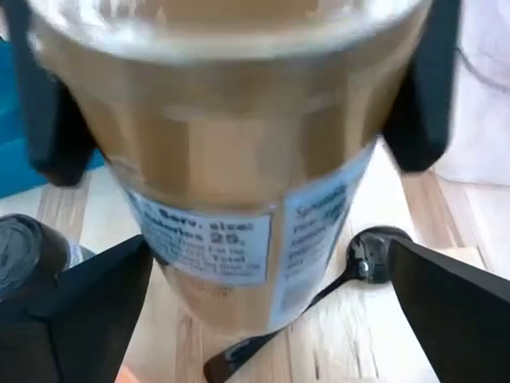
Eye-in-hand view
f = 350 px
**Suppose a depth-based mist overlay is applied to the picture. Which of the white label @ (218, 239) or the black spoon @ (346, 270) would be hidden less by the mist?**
the white label

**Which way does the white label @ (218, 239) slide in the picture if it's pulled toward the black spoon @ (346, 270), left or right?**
right

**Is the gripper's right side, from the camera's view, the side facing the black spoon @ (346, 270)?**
yes

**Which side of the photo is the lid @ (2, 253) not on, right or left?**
right

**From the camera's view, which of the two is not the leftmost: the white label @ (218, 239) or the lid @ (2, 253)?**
the white label

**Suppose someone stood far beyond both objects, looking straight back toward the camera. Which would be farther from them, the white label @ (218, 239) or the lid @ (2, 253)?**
the white label

